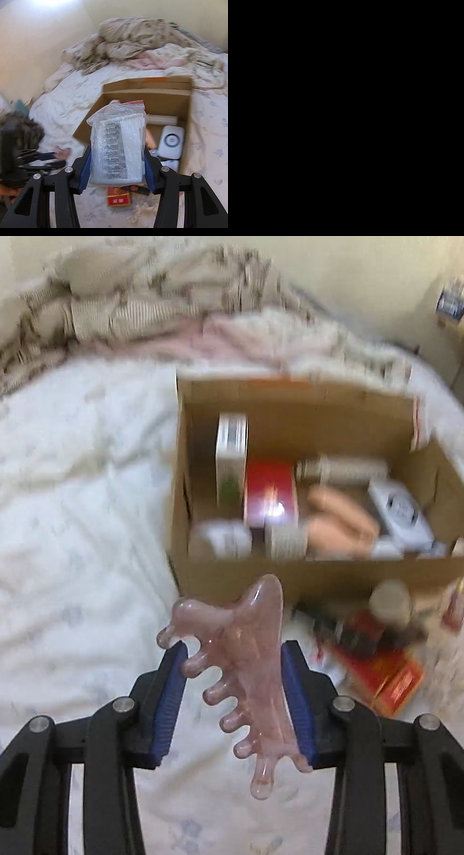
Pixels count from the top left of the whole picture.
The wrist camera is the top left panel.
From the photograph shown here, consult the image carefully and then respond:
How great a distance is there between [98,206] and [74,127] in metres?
0.296

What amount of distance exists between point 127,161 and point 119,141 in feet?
0.072

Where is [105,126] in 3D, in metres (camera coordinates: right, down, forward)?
(-0.010, 0.014, 0.125)

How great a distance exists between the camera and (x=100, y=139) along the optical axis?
0.117m

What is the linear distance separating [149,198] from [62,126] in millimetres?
413

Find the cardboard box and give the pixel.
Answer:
(152, 98)

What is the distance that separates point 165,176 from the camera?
0.220 feet

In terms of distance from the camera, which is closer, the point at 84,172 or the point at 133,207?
the point at 84,172

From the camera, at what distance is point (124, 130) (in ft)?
0.380

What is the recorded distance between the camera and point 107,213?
0.626ft

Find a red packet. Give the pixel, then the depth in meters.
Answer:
(119, 199), 0.190 meters

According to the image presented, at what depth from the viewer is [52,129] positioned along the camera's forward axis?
43.9 cm

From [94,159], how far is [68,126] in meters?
0.361

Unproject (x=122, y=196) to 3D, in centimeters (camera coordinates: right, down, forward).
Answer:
(1.9, 17.5, 19.3)

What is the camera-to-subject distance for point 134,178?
0.294ft

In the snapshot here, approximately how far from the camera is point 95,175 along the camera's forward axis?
9.8 centimetres

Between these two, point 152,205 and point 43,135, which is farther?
point 43,135

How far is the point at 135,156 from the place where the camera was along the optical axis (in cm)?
9.9

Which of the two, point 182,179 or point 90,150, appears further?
point 90,150
